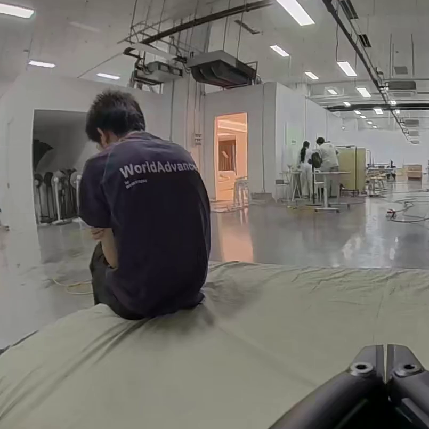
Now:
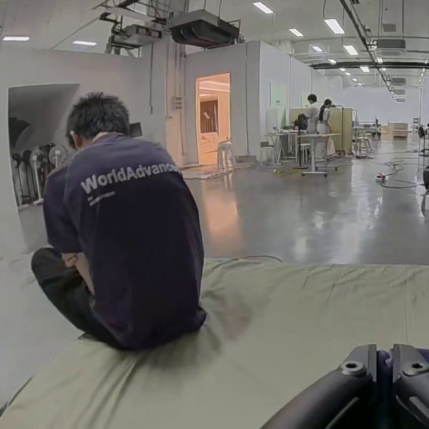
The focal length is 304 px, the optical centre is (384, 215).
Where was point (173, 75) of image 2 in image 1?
[193, 113]
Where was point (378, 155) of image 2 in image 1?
[392, 194]
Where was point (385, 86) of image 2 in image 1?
[399, 129]
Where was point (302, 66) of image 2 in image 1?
[318, 109]
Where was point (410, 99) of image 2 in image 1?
[424, 141]
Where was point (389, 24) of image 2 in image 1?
[400, 66]
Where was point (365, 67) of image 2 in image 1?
[378, 110]
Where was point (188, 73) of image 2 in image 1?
[207, 112]
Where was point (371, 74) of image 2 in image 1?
[385, 117]
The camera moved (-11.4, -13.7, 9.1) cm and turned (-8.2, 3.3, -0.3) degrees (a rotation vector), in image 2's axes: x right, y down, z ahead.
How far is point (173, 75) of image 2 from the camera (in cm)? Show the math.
Match in image 1: (193, 113)
Lens distortion: too large to triangulate
Depth ≈ 564.0 cm
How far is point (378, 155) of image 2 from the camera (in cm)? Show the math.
Match in image 1: (392, 194)
Lens distortion: small
Corrected for the turn = (392, 194) rotated by (8.2, -3.3, 0.3) degrees = (375, 150)
Shift in y = 150 − 155 = -5 px, too small to triangulate
Depth ≈ 669.7 cm
